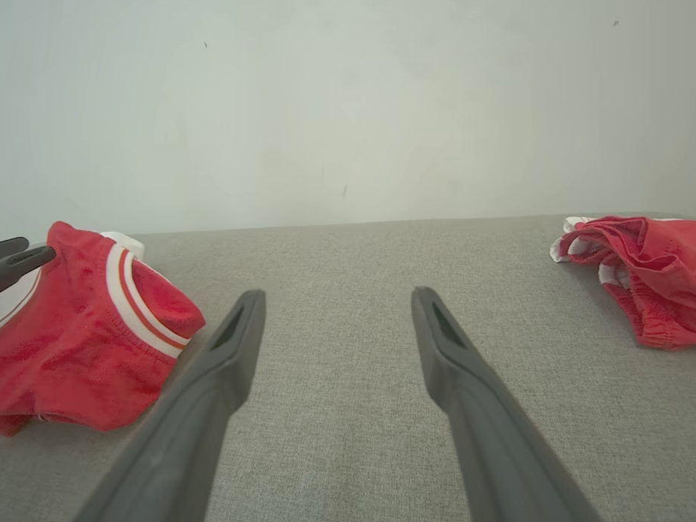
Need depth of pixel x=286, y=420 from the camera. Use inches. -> Approximately 8.5 inches.
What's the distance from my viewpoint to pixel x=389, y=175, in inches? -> Pixel x=389, y=175 sits about 23.7 inches away.
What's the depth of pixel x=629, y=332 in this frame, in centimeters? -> It's 24.1 centimeters away.
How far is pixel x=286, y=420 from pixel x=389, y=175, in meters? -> Estimated: 0.464 meters.
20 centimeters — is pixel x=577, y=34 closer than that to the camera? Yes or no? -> no
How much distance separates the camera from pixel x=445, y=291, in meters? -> The camera is 0.306 meters from pixel x=445, y=291.
